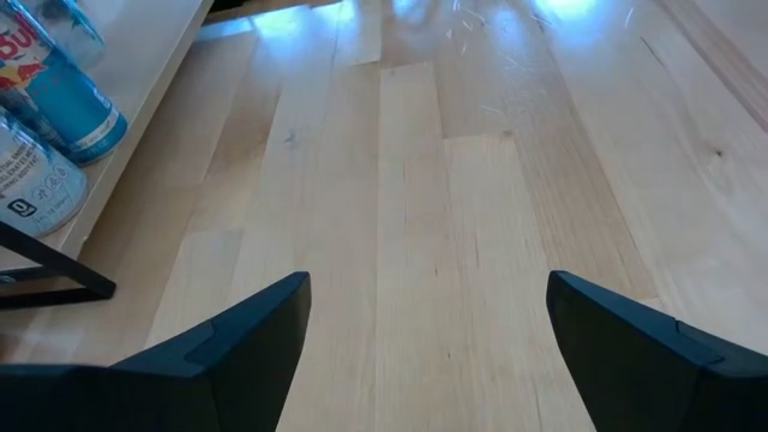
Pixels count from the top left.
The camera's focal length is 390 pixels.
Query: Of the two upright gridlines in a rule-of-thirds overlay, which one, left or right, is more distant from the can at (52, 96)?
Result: right
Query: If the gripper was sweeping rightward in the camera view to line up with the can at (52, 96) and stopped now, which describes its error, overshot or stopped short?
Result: overshot
